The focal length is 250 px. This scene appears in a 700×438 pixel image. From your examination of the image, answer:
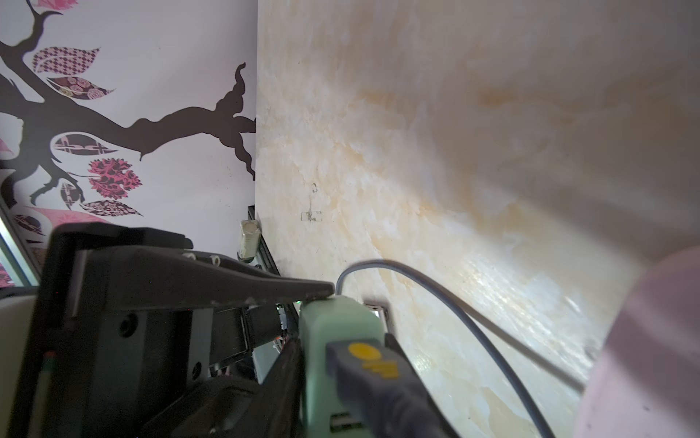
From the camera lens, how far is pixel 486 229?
13.5 cm

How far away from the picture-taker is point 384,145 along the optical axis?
0.196 metres

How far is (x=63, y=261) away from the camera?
9.0cm

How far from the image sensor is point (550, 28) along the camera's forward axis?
4.05 inches

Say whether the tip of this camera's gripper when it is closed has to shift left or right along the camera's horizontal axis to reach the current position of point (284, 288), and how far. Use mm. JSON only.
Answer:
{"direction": "left", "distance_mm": 23}

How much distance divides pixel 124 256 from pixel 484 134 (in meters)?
0.167

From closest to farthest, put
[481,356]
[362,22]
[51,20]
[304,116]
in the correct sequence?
1. [481,356]
2. [362,22]
3. [304,116]
4. [51,20]

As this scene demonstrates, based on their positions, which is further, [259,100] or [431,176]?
[259,100]

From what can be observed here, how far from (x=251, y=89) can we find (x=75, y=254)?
547 millimetres

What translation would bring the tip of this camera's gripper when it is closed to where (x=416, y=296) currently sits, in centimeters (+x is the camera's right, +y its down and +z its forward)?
(5.6, 0.9, 8.9)

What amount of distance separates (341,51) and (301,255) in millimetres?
259

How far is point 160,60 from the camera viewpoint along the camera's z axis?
17.95 inches

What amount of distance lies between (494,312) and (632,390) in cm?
6.2

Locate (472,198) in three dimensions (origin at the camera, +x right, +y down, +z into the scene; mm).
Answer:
(75, -7, 139)

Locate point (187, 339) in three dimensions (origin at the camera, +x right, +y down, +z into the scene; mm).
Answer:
(-76, 59, 121)

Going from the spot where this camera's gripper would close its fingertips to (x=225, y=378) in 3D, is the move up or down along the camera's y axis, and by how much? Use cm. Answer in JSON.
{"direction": "down", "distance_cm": 3.2}

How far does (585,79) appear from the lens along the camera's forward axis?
0.096 m

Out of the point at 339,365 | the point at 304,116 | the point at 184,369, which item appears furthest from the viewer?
the point at 304,116

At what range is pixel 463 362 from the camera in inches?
6.13

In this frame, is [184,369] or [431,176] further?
[431,176]

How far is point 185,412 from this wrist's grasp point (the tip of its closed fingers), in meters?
0.071

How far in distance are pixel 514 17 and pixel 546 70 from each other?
0.095ft

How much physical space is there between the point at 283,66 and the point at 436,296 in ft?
1.144

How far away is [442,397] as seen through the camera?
0.173 meters

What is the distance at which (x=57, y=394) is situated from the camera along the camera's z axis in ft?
0.255

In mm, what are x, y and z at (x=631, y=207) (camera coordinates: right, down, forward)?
(106, -1, 90)

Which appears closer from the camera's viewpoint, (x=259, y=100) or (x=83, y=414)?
(x=83, y=414)
